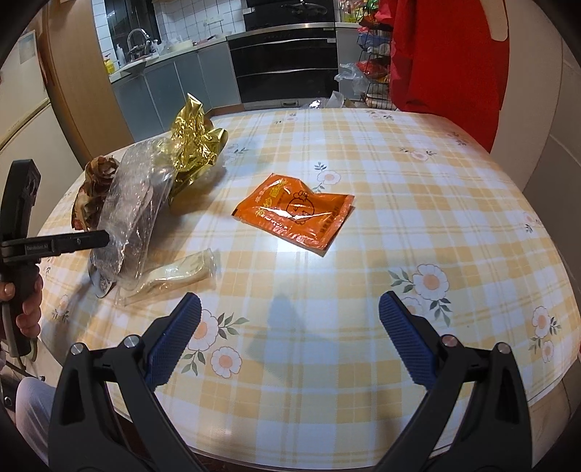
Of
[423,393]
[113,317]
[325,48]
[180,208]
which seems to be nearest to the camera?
[423,393]

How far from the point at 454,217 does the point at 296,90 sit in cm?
192.2

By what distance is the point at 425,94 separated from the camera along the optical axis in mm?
397

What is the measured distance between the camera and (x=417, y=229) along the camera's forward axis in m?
0.213

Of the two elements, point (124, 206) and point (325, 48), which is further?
point (325, 48)

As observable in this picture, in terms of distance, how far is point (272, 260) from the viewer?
211mm

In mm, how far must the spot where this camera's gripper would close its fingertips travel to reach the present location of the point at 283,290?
63

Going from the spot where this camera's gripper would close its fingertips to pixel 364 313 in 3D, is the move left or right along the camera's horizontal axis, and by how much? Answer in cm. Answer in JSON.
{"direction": "right", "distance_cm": 5.8}

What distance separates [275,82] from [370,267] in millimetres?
1990

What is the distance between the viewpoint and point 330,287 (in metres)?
0.187

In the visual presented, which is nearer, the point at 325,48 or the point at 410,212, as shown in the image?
the point at 410,212

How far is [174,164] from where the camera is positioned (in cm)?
23.4

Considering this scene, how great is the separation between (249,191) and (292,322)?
176mm

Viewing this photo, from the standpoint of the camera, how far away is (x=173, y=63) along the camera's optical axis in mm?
1179

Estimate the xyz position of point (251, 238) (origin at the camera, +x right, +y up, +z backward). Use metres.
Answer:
(-0.042, -0.006, -0.231)

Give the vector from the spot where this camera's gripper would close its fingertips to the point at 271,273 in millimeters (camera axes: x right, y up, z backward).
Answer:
(-19, -1, -72)

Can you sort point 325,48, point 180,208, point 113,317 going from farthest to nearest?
1. point 325,48
2. point 180,208
3. point 113,317

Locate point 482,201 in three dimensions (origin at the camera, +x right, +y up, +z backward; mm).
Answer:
(271, 44, -228)

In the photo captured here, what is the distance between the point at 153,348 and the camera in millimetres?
63

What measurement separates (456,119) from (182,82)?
189.5cm

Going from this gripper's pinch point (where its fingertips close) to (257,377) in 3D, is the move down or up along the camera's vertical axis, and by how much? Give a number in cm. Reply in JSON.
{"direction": "down", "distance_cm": 7.3}

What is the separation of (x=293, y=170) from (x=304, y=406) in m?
0.276

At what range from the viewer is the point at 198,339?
0.165m

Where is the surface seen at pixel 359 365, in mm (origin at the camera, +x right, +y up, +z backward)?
(51, -99, -141)

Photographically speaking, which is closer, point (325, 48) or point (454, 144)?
point (454, 144)

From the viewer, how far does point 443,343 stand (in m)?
0.062

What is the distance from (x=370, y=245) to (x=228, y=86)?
212.3 cm
